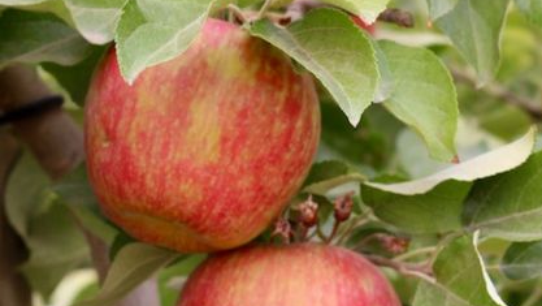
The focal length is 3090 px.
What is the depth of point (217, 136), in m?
0.965
